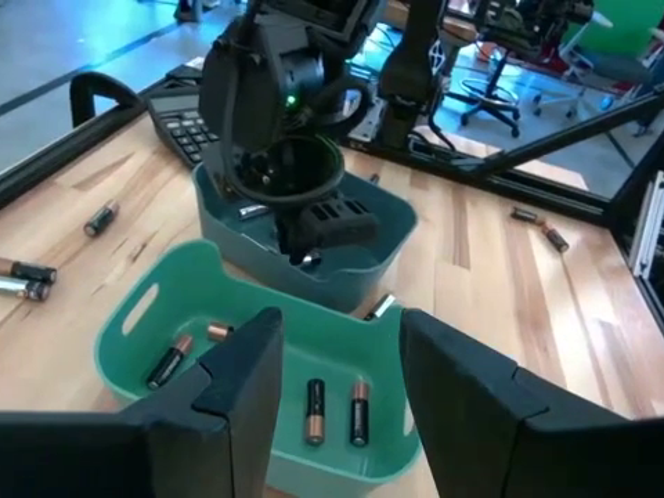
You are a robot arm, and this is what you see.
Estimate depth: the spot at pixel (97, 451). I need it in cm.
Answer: The spot at pixel (97, 451) has a depth from the camera of 3.4 centimeters.
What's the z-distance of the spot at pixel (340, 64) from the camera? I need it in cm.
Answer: The depth of the spot at pixel (340, 64) is 30.7 centimeters.
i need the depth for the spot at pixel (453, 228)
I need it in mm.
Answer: Relative to the camera, the spot at pixel (453, 228) sits at a depth of 599 millimeters.
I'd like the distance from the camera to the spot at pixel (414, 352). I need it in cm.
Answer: The depth of the spot at pixel (414, 352) is 9.5 centimeters.
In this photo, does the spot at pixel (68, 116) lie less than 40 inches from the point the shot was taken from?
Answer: No
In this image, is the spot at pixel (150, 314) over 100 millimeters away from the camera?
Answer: Yes
